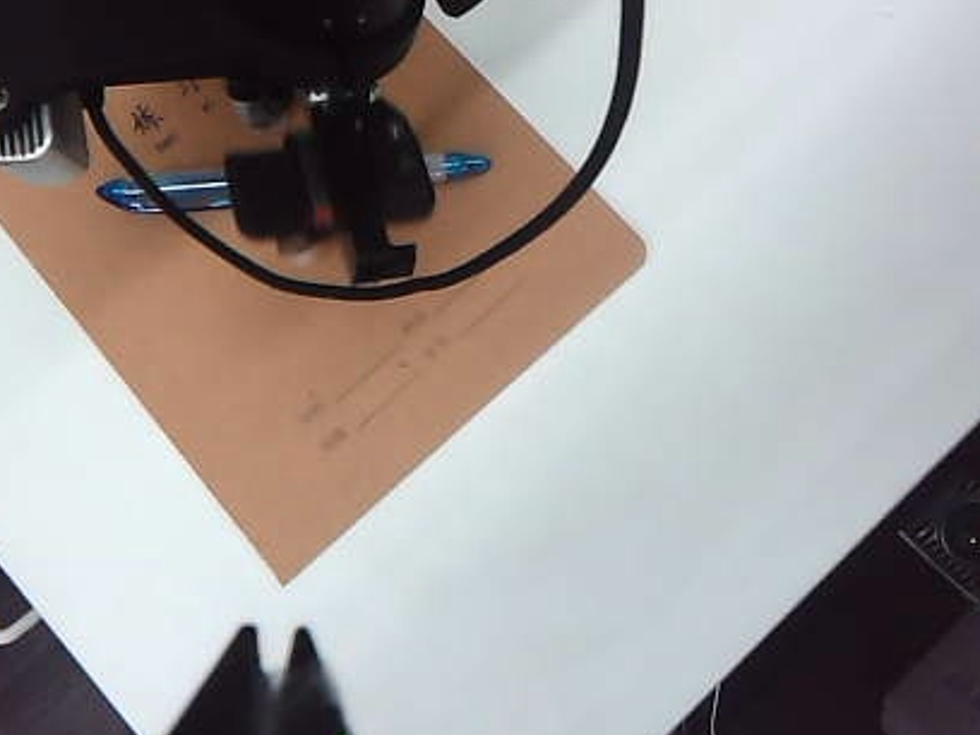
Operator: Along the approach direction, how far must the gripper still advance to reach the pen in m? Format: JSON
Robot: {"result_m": 0.308}
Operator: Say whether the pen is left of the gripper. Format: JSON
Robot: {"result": true}
